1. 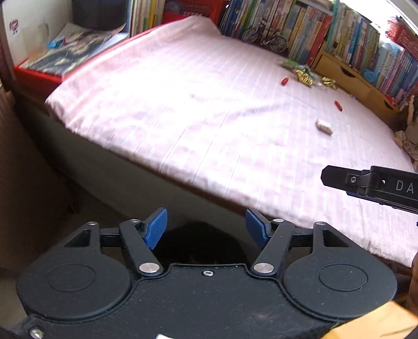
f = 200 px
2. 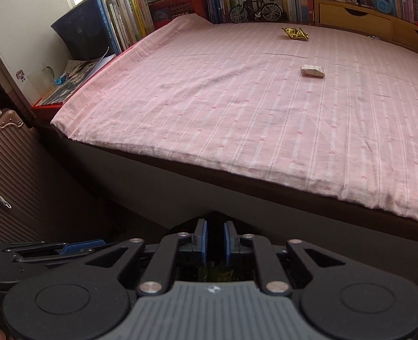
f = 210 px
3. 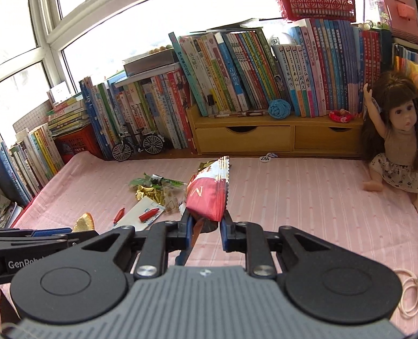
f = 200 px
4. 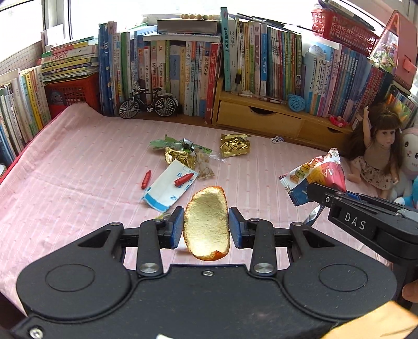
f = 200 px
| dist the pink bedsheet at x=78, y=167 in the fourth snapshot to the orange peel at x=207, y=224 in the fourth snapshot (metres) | 0.38 |
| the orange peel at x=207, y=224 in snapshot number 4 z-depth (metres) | 0.14 |
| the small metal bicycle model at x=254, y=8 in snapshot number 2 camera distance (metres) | 0.55 |
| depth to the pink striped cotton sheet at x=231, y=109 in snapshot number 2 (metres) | 0.30 |
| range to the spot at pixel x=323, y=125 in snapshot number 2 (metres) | 0.25 |
